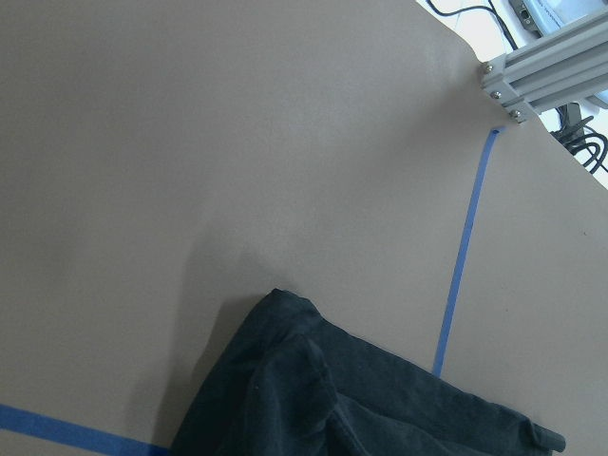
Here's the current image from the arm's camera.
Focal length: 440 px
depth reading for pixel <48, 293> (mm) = 220
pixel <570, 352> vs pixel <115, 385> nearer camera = pixel <115, 385>
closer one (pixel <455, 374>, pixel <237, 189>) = pixel <237, 189>
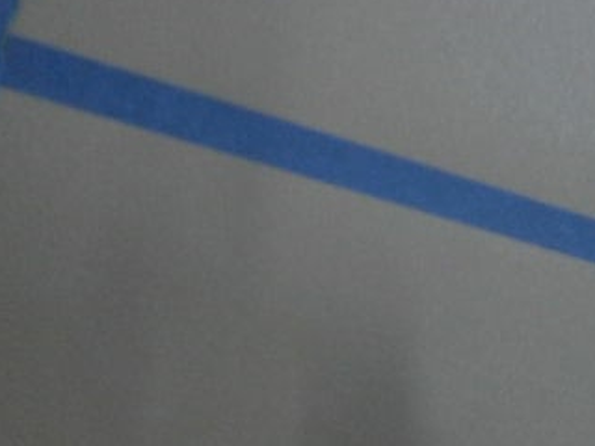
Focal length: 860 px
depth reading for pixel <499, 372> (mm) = 179
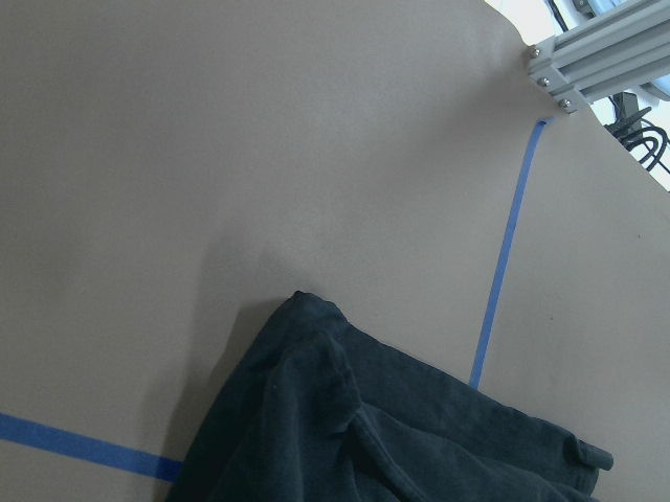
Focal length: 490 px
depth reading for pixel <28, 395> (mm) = 215
